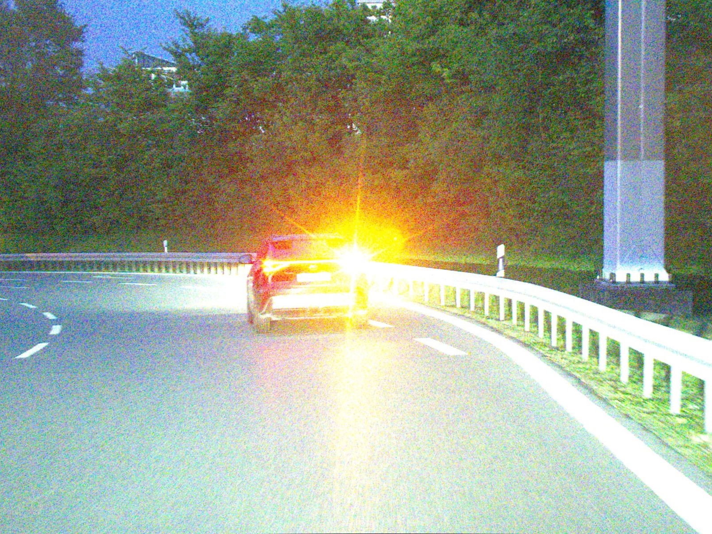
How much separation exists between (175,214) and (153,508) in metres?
55.7

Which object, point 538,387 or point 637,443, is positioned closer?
point 637,443

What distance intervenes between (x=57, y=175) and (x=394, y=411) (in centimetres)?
5885

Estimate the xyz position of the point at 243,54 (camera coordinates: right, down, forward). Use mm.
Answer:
(-4431, -8318, 60116)

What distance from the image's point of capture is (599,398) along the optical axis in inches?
565

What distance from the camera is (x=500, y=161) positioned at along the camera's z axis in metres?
39.3

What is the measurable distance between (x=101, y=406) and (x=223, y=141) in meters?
47.3

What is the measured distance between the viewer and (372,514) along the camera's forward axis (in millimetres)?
8500

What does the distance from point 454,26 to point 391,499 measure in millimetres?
35654

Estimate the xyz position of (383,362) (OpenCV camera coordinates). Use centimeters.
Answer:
(34, 116, 1863)

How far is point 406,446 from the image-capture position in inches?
439

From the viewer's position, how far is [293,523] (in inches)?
322

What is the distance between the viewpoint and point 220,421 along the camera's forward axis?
1289cm

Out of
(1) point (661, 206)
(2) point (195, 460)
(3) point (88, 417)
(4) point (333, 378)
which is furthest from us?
(1) point (661, 206)

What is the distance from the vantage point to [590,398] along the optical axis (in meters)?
14.4

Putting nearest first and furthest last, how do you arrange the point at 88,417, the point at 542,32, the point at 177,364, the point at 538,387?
the point at 88,417, the point at 538,387, the point at 177,364, the point at 542,32

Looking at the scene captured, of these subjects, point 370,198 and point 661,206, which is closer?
point 661,206

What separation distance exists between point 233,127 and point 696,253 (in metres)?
35.6

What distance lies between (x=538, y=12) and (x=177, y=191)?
30.6 metres

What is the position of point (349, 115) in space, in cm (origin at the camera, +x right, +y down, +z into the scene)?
(-24, -534, 5383)

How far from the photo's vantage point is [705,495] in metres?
9.04

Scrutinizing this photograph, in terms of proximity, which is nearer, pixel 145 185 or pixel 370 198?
pixel 370 198

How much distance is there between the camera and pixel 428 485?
30.9ft
